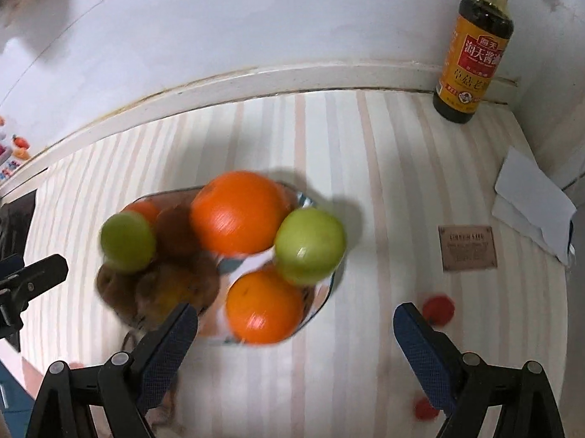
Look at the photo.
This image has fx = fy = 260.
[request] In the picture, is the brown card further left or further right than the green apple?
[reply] right
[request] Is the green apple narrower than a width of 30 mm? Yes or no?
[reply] no
